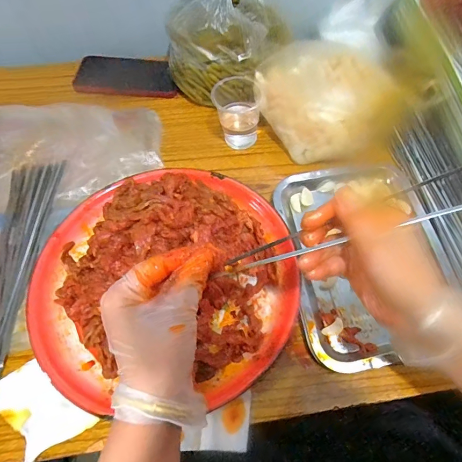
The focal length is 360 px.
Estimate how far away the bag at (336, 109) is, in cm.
52.3
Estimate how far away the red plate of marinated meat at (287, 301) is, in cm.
39.5
